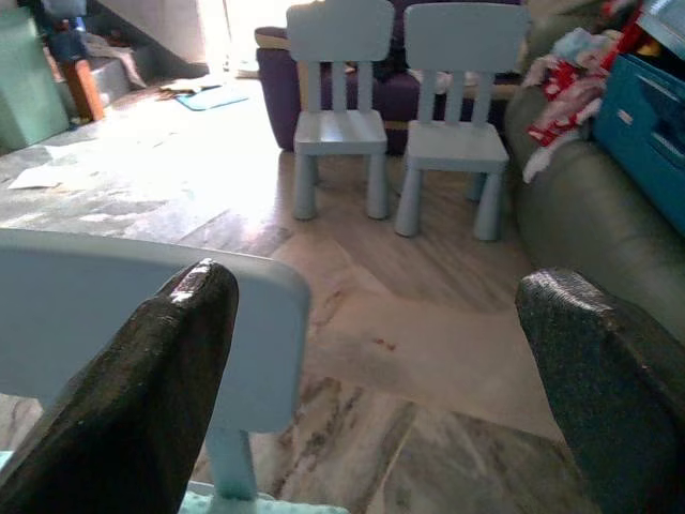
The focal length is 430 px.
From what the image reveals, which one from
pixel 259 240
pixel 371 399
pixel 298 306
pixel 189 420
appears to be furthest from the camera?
pixel 259 240

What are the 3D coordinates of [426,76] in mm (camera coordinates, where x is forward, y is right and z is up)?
(1456, 287, 610)

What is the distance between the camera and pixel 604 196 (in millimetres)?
863

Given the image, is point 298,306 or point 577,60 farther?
point 577,60

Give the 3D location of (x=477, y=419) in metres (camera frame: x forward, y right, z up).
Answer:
(0.974, 0.307, -0.365)

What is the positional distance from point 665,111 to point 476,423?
71.9cm

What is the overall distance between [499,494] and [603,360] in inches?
37.37

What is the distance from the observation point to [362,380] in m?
1.055

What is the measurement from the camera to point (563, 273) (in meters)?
0.092

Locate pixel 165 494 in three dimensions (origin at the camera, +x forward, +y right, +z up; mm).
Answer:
(68, -28, -37)

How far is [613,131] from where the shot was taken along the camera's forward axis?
92.6 centimetres

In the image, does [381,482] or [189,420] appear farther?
[381,482]

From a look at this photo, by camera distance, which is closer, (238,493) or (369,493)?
(238,493)

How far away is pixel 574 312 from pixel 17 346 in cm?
48.5

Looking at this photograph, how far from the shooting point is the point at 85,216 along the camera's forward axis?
1631 mm

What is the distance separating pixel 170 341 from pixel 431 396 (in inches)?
40.49

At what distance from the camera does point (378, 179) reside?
1504 mm

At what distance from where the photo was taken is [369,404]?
3.295 ft

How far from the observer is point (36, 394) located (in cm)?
44.7

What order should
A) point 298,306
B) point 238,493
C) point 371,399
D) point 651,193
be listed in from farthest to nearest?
point 371,399 > point 651,193 > point 238,493 > point 298,306

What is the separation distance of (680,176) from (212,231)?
51.83 inches

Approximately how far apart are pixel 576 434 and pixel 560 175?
1084 millimetres

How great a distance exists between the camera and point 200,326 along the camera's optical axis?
79 millimetres
